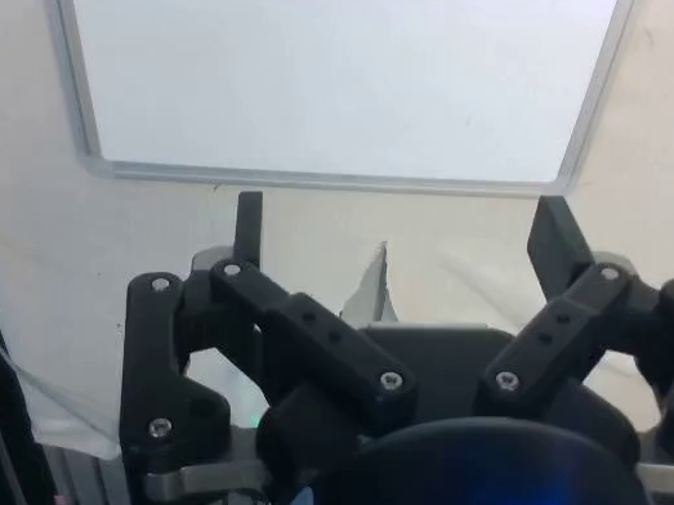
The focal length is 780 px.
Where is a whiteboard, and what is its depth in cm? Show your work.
Location: (339, 84)
Opposite edges: (89, 88), (587, 88)
Span in the image = 587 - 89 = 498 px
True span ≈ 36.4 cm
Depth = focal length * true span / span in the image = 780 * 36.4 / 498 = 57.0 cm
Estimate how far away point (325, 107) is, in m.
0.59
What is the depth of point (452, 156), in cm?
62.0
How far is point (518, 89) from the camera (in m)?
0.58
